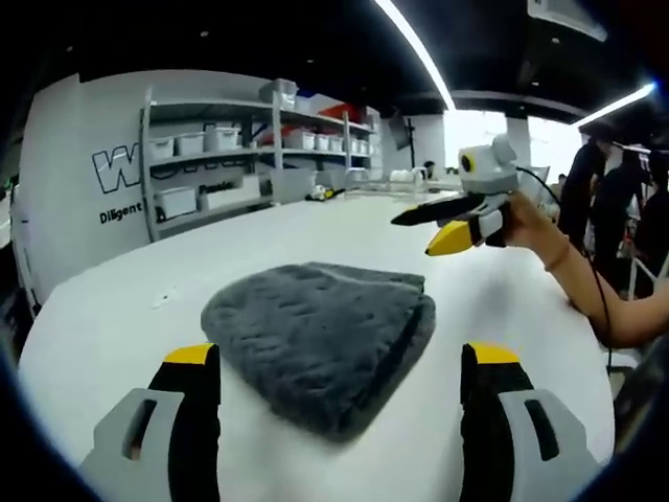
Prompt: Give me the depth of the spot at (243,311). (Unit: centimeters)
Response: about 18.7 centimeters

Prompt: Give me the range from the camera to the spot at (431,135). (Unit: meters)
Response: about 5.101 meters

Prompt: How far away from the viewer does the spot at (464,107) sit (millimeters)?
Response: about 4190 millimeters

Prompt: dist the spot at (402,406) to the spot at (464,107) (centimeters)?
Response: about 644.6 centimeters

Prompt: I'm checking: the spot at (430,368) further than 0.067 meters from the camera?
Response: yes

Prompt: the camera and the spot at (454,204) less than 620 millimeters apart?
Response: yes

